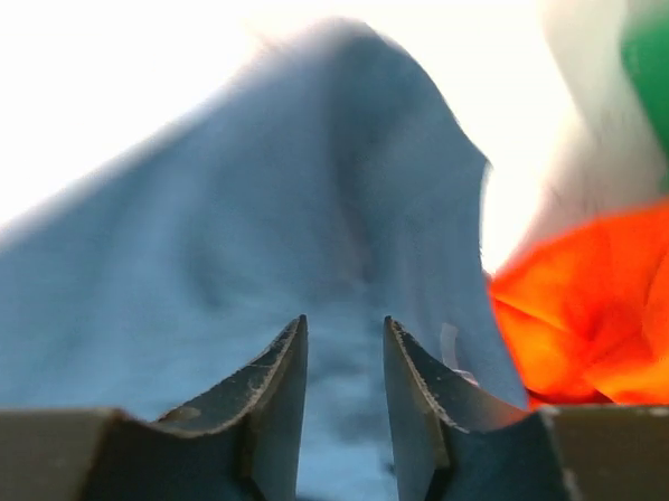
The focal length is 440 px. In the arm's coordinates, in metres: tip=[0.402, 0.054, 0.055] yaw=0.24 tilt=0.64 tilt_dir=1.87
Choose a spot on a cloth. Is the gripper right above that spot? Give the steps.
Cloth: pixel (319, 196)
Going straight down, the gripper lands at: (348, 298)
Error right in the image ≈ -0.011 m
Error up in the image ≈ 0.043 m
Image right, in the arm's axes = (cos(yaw), sin(yaw)) = (cos(0.24), sin(0.24)) = (0.971, 0.238)
Image up, in the arm's axes = (-sin(yaw), cos(yaw)) = (-0.238, 0.971)
Move = error right * image right + error up * image up = -0.011 * (0.971, 0.238) + 0.043 * (-0.238, 0.971) = (-0.021, 0.039) m
Goal = tip + move = (0.402, 0.054) + (-0.021, 0.039) = (0.381, 0.093) m
Distance to move = sqrt((-0.021)^2 + 0.039^2) = 0.044 m
Lined up (within 0.02 m)? 0.044 >= 0.02, so no
